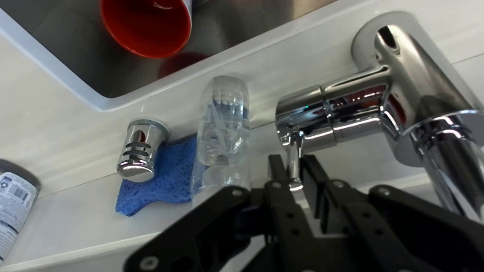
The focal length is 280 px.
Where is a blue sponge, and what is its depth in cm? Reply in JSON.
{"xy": [174, 170], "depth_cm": 28.9}
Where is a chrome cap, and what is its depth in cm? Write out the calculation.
Position in the image: (140, 151)
Edges: (130, 180), (153, 118)
Span in the image = sqrt((153 - 130)^2 + (180 - 118)^2) = 66 px
True span ≈ 6.9 cm
Distance = focal length * true span / span in the image = 280 * 6.9 / 66 = 29.3 cm
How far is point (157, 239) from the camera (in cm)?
9.3
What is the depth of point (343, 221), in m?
0.105
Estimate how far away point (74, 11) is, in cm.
30.8
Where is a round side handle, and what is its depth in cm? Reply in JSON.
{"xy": [302, 113], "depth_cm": 19.7}
